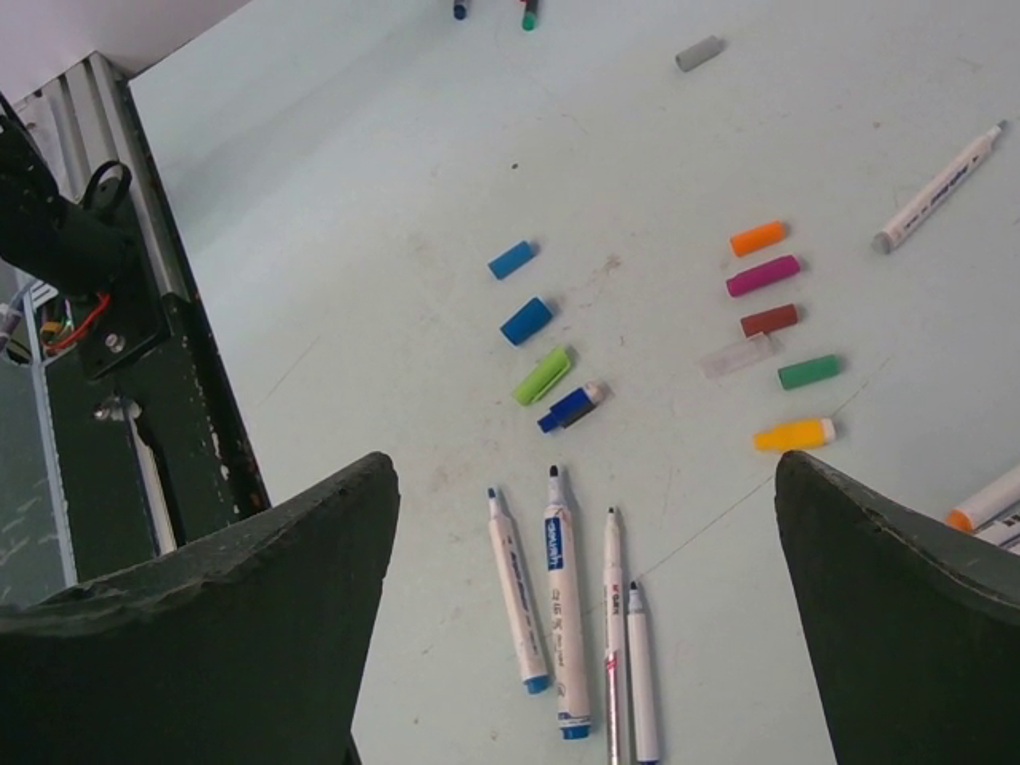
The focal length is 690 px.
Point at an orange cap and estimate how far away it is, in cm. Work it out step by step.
Position in the image: (753, 239)
Opposite edges: (732, 248), (785, 226)
Size in pixels = √((785 − 732)² + (248 − 226)²) = 57 px
True size ≈ 3.4 cm
Depth = focal length × true size / size in pixels = 690 × 3.4 / 57 = 41.2 cm
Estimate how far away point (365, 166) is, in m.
0.534
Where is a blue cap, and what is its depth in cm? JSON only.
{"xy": [533, 317], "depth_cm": 42.8}
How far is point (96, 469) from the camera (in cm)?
47.7
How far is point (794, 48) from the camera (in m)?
0.471
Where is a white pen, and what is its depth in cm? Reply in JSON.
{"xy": [936, 192], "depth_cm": 39.5}
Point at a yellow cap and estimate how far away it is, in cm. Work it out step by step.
Position in the image: (808, 434)
Opposite edges: (754, 442), (836, 430)
Size in pixels = √((836 − 754)² + (442 − 430)²) = 83 px
True size ≈ 4.2 cm
Depth = focal length × true size / size in pixels = 690 × 4.2 / 83 = 34.9 cm
